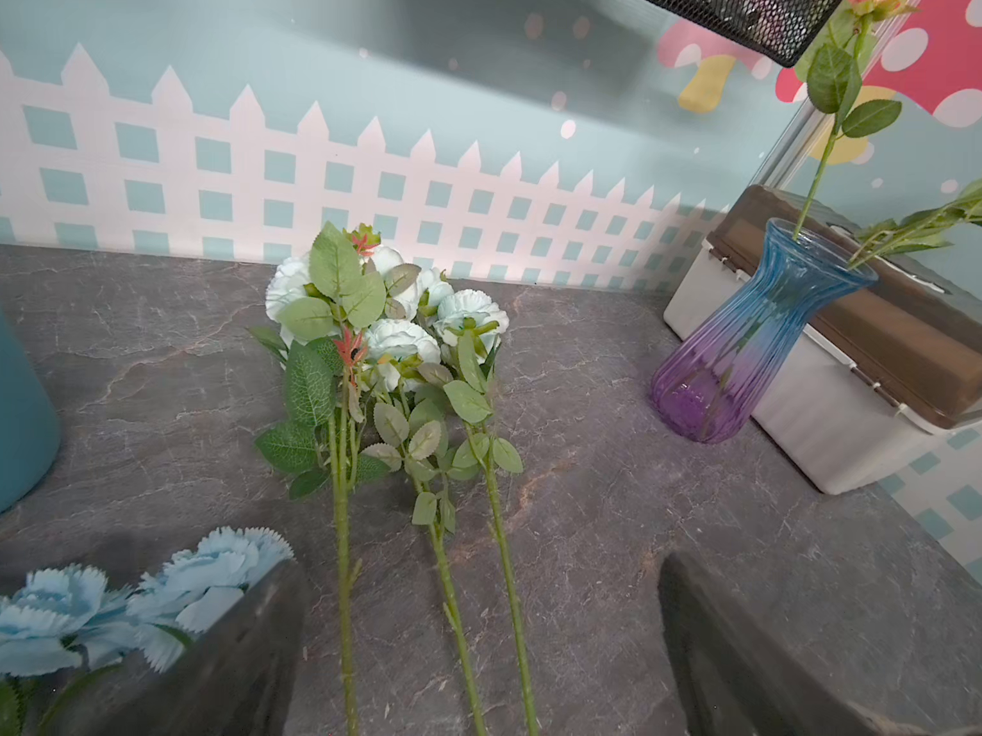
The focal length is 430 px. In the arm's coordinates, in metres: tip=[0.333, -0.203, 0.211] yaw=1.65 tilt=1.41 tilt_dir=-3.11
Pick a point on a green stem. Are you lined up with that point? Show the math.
Green stem: pixel (490, 465)
Going straight down, the gripper lands: below the image
Error right in the image ~ 0.056 m
Error up in the image ~ 0.162 m
Image right, in the arm's axes = (cos(yaw), sin(yaw)) = (cos(1.65), sin(1.65)) = (-0.079, 0.997)
Image up, in the arm's axes = (-sin(yaw), cos(yaw)) = (-0.997, -0.079)
Move = error right * image right + error up * image up = 0.056 * (-0.079, 0.997) + 0.162 * (-0.997, -0.079) = (-0.166, 0.043) m
Target = tip + move = (0.333, -0.203) + (-0.166, 0.043) = (0.167, -0.160) m
Length of the move = sqrt((-0.166)**2 + 0.043**2) = 0.171 m
Lined up (within 0.02 m)? 0.171 >= 0.02, so no
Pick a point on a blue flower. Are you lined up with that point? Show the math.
Blue flower: pixel (2, 638)
Going straight down, the gripper lands: below the image
Error right in the image ~ -0.154 m
Error up in the image ~ 0.024 m
Image right, in the arm's axes = (cos(yaw), sin(yaw)) = (cos(1.65), sin(1.65)) = (-0.079, 0.997)
Image up, in the arm's axes = (-sin(yaw), cos(yaw)) = (-0.997, -0.079)
Move = error right * image right + error up * image up = -0.154 * (-0.079, 0.997) + 0.024 * (-0.997, -0.079) = (-0.012, -0.155) m
Target = tip + move = (0.333, -0.203) + (-0.012, -0.155) = (0.321, -0.358) m
Length of the move = sqrt((-0.012)**2 + (-0.155)**2) = 0.155 m
Lined up (within 0.02 m)? 0.155 >= 0.02, so no
